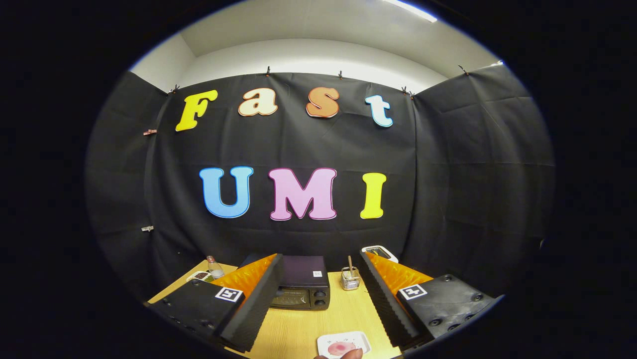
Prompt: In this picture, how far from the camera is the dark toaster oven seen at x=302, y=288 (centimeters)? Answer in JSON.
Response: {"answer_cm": 39.8}

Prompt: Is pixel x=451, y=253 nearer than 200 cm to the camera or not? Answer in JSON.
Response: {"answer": true}

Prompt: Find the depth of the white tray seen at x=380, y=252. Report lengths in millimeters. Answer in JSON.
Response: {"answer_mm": 696}

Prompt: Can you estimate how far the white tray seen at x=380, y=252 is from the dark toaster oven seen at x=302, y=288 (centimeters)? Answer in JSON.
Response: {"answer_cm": 45.4}

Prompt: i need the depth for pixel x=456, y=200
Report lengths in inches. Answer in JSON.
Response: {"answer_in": 31.7}

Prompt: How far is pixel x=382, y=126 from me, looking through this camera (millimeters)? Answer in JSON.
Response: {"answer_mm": 976}

